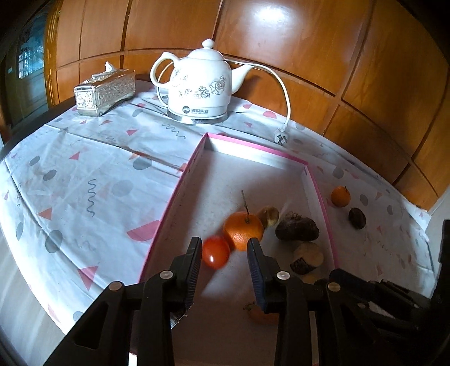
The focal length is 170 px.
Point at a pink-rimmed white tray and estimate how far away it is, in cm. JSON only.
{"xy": [180, 186], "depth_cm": 19.3}
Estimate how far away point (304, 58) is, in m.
0.31
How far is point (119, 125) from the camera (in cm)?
31.0
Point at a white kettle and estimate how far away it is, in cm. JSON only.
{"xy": [201, 87], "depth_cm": 30.1}
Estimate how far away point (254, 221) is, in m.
0.16
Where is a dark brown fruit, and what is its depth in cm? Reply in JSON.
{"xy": [297, 229], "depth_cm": 17.0}
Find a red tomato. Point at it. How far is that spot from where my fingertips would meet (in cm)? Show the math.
Where the fingertips would meet: at (223, 241), depth ≈ 13.1 cm
Red tomato: at (216, 252), depth ≈ 14.5 cm
Forward = object depth − fingertip depth = 14.5 − 13.1 = 1.4 cm
Right of the fingertips ≈ -0.6 cm
Down from the fingertips ≈ 1.4 cm
Total distance = √(forward² + right² + down²) = √(1.4² + (-0.6)² + 1.4²) = 2.1 cm
